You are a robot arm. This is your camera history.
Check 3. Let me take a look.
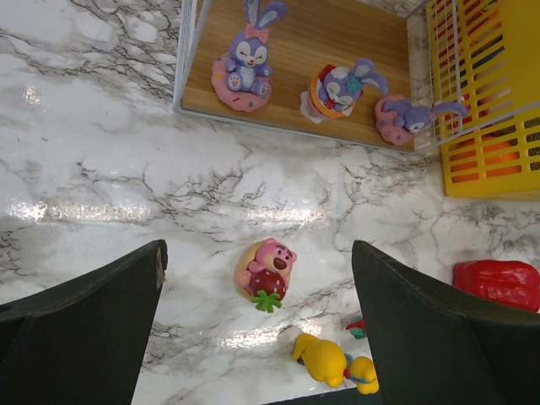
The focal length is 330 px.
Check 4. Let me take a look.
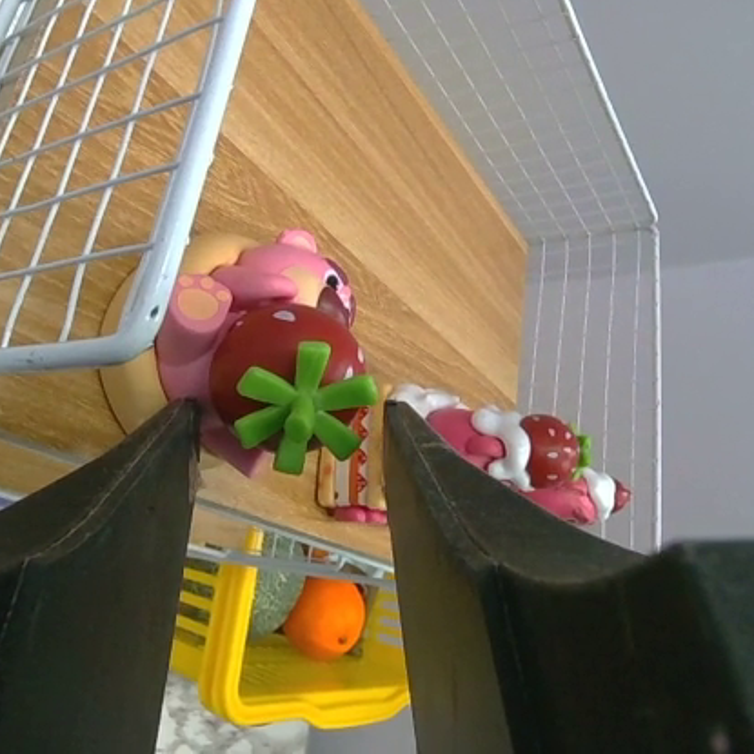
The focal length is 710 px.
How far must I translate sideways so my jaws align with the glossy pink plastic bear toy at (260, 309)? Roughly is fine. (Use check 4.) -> Lining my fingers up with the glossy pink plastic bear toy at (260, 309) takes a sideways move of 5 mm to the left.
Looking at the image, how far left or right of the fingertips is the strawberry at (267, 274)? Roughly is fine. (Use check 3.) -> The left/right displacement of the strawberry at (267, 274) relative to the tool tip is 2 mm to the right.
